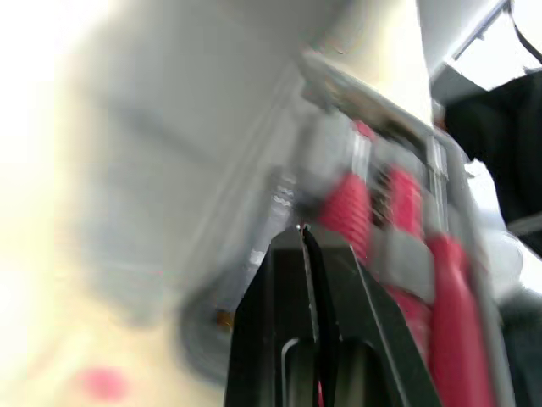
Tell me the distance from the viewpoint to pixel x=388, y=175. I need it in inches. -> 6.6
Tell me the distance from the viewpoint to pixel x=412, y=207. I need it in inches. -> 6.3
Tell me the distance from the viewpoint to pixel x=423, y=83. I need it in inches. -> 12.4
Tell me the distance from the viewpoint to pixel x=363, y=108. I need it in inches. -> 7.6
Tell me the distance from the viewpoint to pixel x=436, y=285. I need it in inches. -> 5.3
